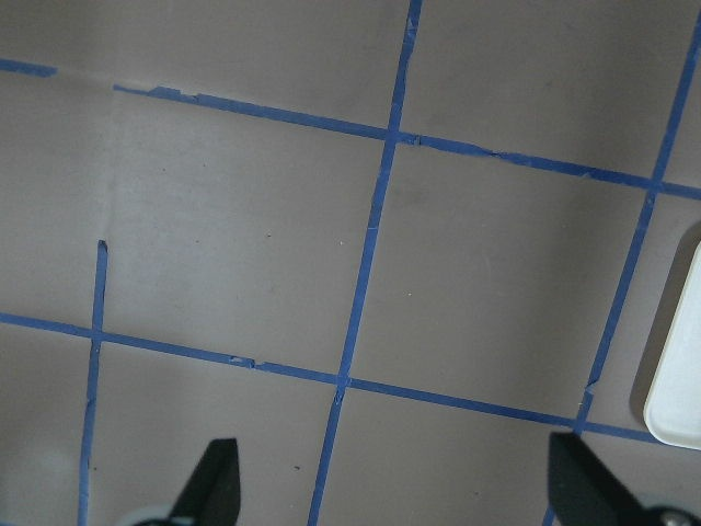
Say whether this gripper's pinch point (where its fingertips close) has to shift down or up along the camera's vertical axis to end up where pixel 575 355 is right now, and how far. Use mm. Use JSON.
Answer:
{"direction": "down", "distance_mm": 31}

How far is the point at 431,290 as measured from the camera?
0.481 m

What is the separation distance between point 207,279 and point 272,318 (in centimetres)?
7.2

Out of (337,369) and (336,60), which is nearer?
(336,60)

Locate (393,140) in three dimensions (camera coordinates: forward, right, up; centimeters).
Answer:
(45.2, 3.6, 10.8)

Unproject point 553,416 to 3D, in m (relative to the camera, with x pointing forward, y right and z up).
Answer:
(0.505, 0.199, -0.153)

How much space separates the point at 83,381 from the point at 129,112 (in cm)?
27.3

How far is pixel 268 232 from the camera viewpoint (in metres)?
0.475

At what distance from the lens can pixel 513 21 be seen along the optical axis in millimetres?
426

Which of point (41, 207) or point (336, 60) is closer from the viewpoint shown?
point (336, 60)

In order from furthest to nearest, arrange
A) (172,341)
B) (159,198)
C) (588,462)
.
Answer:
(172,341) → (159,198) → (588,462)

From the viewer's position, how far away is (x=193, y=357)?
505 millimetres

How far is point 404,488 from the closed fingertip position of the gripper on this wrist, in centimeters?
41.1

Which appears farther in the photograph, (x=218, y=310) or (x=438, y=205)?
(x=218, y=310)

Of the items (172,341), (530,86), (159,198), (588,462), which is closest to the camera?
(588,462)

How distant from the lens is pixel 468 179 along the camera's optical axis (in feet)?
1.498

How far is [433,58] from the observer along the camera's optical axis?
0.435m

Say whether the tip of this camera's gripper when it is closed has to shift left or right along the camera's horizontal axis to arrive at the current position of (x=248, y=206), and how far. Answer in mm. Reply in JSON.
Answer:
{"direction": "left", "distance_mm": 108}

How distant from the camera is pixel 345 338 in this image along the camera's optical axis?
1.624 ft

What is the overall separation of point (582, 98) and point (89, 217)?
0.456 metres

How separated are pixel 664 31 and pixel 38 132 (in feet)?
1.807

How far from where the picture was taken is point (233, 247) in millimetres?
479

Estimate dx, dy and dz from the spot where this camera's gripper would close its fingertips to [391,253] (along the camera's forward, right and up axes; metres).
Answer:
(0.314, 0.024, 0.066)

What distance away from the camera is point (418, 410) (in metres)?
0.509

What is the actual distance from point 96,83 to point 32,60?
0.197 ft

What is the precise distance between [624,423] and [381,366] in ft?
0.815

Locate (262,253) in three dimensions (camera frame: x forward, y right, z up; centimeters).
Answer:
(47.9, -8.5, 0.9)
